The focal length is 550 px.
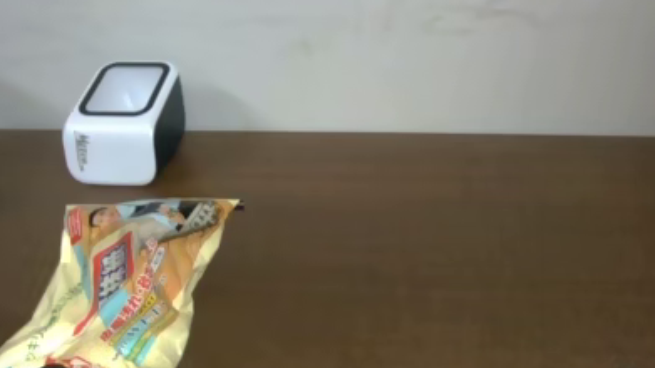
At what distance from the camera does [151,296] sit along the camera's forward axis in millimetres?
322

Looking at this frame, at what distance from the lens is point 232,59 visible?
2.002 ft

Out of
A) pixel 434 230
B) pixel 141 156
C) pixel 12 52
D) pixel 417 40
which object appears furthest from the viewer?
pixel 12 52

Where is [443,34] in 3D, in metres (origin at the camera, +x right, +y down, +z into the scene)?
(0.122, -0.158, 0.575)

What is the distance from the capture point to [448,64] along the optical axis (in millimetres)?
590

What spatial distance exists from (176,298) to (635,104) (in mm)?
526

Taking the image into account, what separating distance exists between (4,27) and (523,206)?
23.18 inches

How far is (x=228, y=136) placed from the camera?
25.05 inches

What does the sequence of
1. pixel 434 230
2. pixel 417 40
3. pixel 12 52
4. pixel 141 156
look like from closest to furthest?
pixel 434 230
pixel 141 156
pixel 417 40
pixel 12 52

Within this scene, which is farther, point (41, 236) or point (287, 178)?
point (287, 178)

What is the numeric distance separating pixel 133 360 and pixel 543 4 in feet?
1.636

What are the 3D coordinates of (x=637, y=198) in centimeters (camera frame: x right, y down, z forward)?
(28.2, 1.3, 48.6)

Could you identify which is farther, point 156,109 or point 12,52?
point 12,52

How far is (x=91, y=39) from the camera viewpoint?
615 mm

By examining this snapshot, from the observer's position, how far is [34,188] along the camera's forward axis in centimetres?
53.4

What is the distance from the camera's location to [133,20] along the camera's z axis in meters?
0.600

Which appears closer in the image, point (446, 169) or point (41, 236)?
point (41, 236)

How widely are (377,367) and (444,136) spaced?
0.357 metres

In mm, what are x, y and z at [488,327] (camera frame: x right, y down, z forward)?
(104, 93, 347)

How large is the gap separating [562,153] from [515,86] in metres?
0.089

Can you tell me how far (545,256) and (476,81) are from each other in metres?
0.250

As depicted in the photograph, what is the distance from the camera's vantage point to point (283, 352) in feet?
1.091

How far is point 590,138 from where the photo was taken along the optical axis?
23.80 inches
